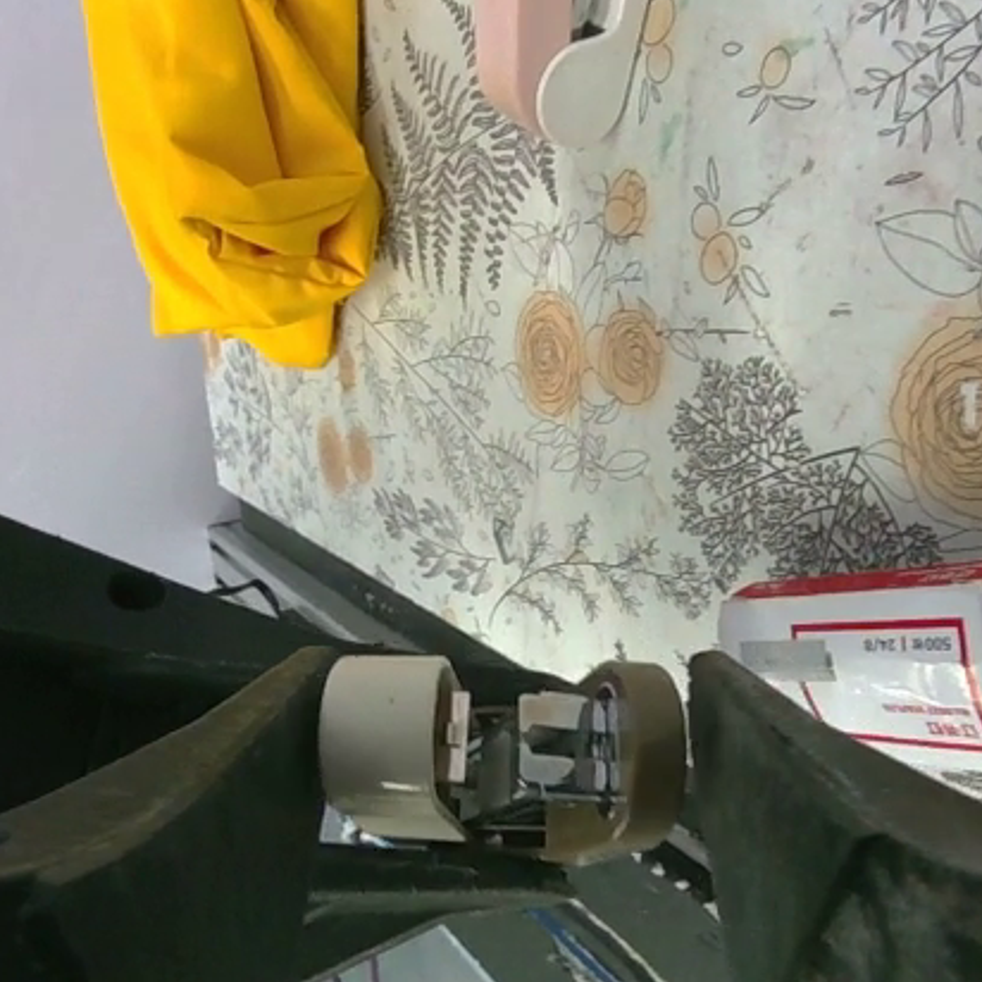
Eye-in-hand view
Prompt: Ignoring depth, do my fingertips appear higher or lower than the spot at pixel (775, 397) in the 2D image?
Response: lower

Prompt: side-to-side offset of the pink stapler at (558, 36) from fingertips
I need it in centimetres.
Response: right: 1.0

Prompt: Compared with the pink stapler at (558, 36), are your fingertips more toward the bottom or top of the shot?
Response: bottom

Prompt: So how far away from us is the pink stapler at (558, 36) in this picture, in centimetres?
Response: 22.3

